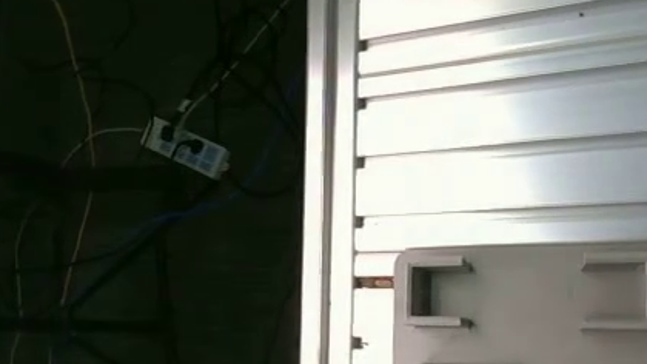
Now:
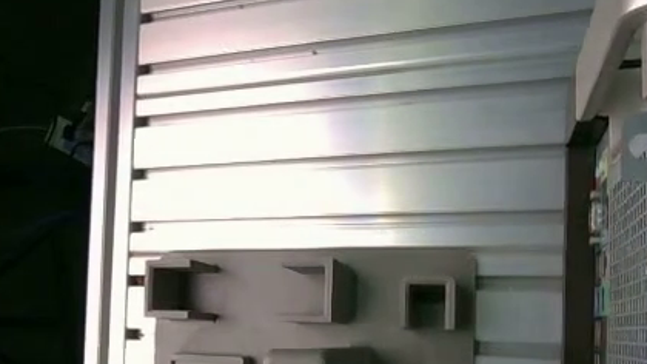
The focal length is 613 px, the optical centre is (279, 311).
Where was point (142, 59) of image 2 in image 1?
[362, 33]
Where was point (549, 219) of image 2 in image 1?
out of view
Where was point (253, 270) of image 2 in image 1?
[517, 267]
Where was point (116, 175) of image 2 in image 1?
[333, 163]
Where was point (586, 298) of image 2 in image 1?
out of view
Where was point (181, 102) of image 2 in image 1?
[407, 80]
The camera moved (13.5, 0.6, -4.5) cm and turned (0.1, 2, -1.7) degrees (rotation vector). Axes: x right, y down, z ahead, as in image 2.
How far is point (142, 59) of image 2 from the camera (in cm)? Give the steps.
In image 1: (362, 33)
Lens distortion: small
Without the rotation = (362, 33) rotated by (-0.1, -2, 1.7) degrees = (348, 38)
Parallax in x = 348 - 142 = 206 px
Pixels from centre = 348 - 279 = 69 px
Depth = (focal length * move right - pixels from centre * move ahead) / parallax = (613 * 13.5 - 69 * (-4.5)) / 206 = (8275.5 - (-310.5)) / 206 = 8586 / 206 = 41.7 cm
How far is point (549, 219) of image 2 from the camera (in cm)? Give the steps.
In image 1: out of view, so can't triangulate
Depth by eye ~ 31.4 cm
